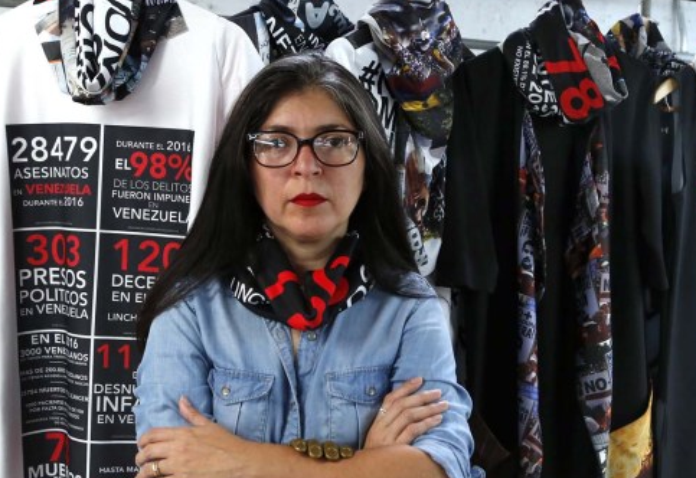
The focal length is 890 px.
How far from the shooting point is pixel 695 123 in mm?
1813

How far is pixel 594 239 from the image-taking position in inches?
65.1

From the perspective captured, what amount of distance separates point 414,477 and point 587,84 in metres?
0.89

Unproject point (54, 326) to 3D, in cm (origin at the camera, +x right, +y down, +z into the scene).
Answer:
(-45, 13, 137)

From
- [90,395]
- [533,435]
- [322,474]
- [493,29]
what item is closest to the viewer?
[322,474]

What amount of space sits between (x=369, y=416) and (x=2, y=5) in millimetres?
1002

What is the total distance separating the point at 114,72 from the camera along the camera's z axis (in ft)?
4.13

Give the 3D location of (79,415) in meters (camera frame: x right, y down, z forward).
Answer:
(-0.41, 0.27, 1.36)

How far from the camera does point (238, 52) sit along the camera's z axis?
53.3 inches

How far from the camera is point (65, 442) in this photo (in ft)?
4.58

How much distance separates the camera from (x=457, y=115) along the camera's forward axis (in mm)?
1580

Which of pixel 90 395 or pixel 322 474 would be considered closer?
pixel 322 474

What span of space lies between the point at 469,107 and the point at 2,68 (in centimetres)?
78

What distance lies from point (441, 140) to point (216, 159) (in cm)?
53

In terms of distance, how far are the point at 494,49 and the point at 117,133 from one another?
0.70 m

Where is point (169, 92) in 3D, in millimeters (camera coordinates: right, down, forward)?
(-267, -219, 1346)

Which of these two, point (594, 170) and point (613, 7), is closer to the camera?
point (594, 170)

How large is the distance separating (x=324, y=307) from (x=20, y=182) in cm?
57

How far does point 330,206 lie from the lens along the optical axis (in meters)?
1.04

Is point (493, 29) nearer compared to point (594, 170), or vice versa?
point (594, 170)

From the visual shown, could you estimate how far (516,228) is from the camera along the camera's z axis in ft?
5.34

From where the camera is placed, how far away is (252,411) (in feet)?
3.39

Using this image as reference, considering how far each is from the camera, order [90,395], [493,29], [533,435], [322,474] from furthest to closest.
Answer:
[493,29], [533,435], [90,395], [322,474]
